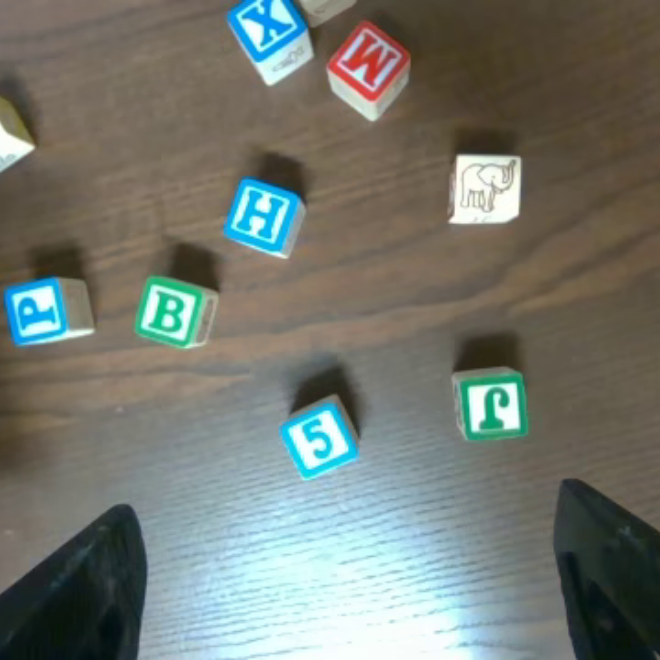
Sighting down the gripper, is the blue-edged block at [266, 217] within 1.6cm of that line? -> No
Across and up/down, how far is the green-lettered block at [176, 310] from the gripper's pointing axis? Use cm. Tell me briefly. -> Go 7.8cm left and 4.4cm down.
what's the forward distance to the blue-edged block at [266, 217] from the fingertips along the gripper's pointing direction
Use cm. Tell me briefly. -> I'd say 21.4cm.
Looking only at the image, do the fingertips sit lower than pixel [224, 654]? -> No.
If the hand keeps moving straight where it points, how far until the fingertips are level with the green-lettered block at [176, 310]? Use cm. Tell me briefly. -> 19.9cm more.
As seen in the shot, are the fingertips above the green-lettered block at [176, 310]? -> No.
